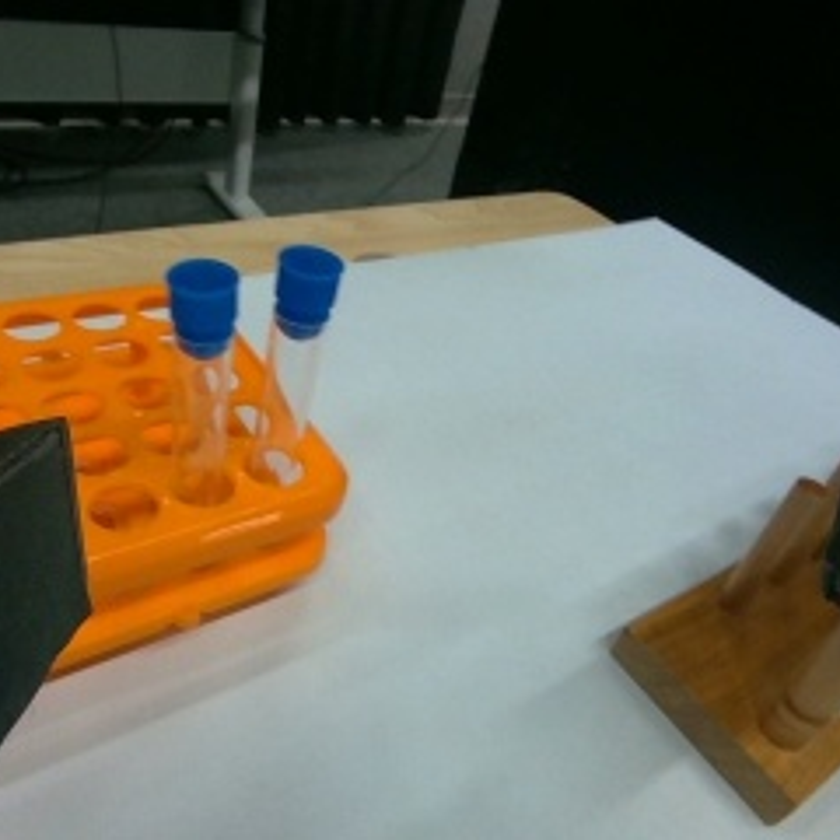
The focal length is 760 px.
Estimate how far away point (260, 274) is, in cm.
45.0
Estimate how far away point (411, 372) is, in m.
0.37
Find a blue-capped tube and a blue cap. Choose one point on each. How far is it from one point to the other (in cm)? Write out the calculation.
Blue-capped tube: pixel (313, 271), depth ≈ 18.8 cm
Blue cap: pixel (197, 278), depth ≈ 17.3 cm
Gap across the image ≈ 2.5 cm
Depth gap = 18.8 − 17.3 = 1.5 cm
Straight-line distance = √(gap across the image² + depth gap²) = √(2.5² + 1.5²) = 2.9 cm
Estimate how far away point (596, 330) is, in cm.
43.7
